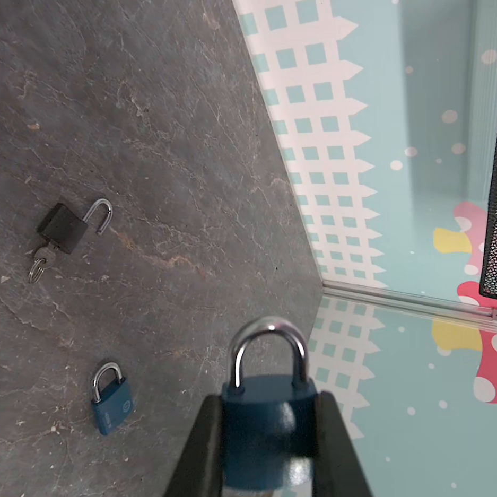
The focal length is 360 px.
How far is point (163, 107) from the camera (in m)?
0.399
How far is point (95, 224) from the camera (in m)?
0.335
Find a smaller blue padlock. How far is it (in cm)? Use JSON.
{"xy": [112, 400], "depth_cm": 34.9}
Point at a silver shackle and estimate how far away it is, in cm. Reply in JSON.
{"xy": [275, 325], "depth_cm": 8.9}
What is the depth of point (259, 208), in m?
0.609
